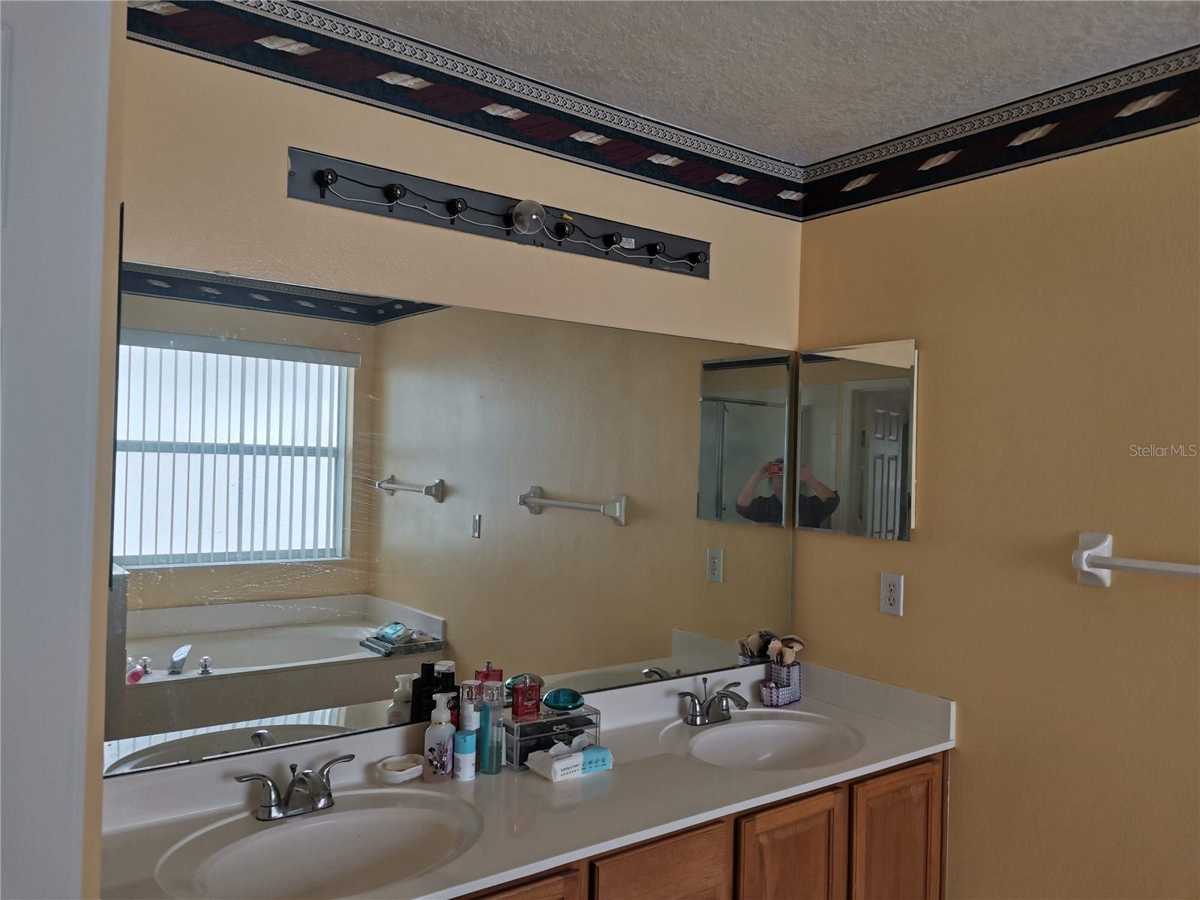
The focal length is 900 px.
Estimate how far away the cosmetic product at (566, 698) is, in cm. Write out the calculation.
Opposite edges: (542, 701), (584, 697)
Actual span ≈ 10.2 cm
Span in the image = √((584 - 542)² + (701 - 697)²) = 42 px
Depth = focal length × actual span / span in the image = 900 × 10.2 / 42 = 218.6 cm
